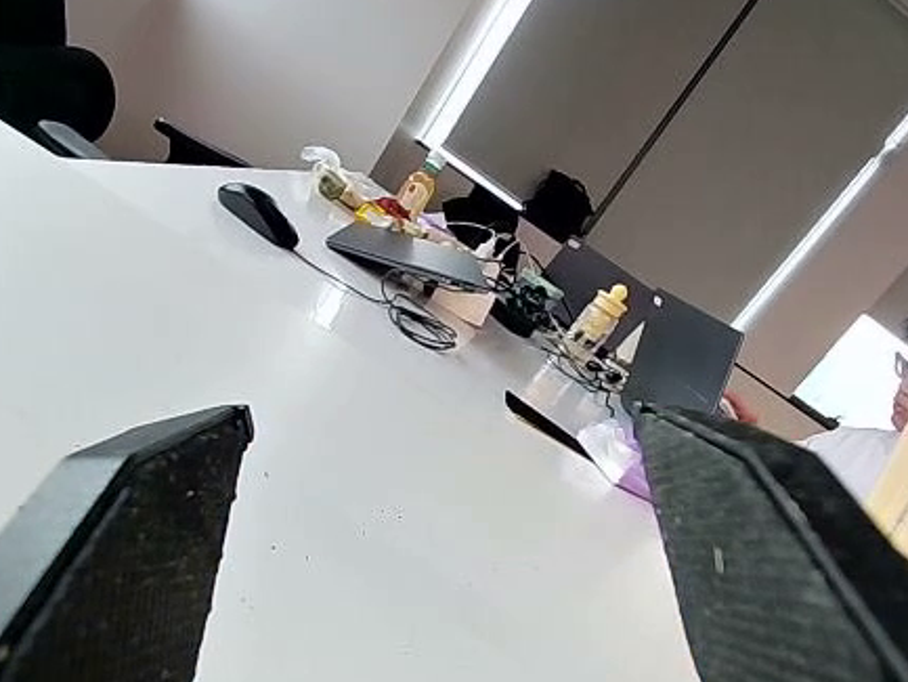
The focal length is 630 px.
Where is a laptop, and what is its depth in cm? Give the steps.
Location: (370, 244)
Edges: (331, 235), (484, 277)
Apparent size = √((484 - 331)² + (277 - 235)²) = 159 px
Real size ≈ 23.6 cm
Distance from the camera = focal length · real size / apparent size = 630 · 23.6 / 159 = 93.5 cm
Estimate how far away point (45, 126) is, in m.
0.96
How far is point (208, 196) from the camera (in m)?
0.71
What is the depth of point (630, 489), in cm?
71.8
